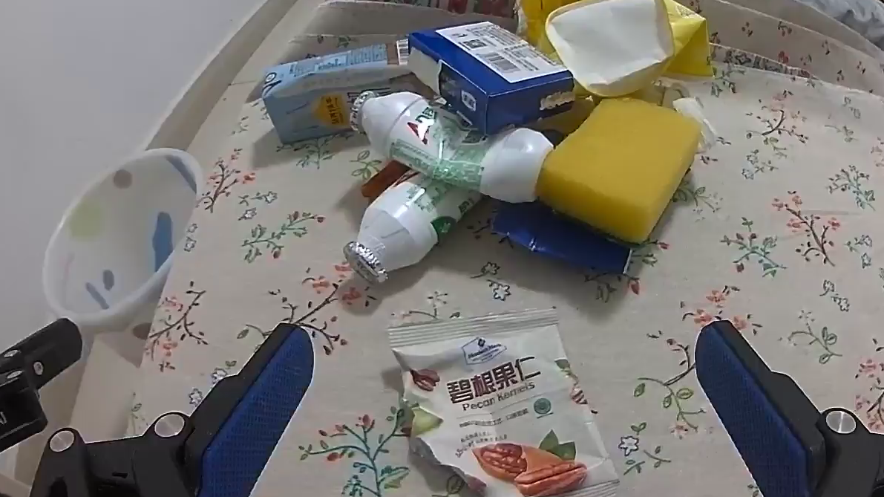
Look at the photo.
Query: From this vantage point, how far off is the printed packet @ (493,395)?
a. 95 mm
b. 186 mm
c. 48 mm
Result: b. 186 mm
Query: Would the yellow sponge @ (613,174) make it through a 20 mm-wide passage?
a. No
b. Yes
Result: a. No
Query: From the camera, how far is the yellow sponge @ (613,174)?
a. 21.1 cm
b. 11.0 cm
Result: a. 21.1 cm
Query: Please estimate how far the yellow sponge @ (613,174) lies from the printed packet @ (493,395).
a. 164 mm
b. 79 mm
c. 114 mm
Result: c. 114 mm
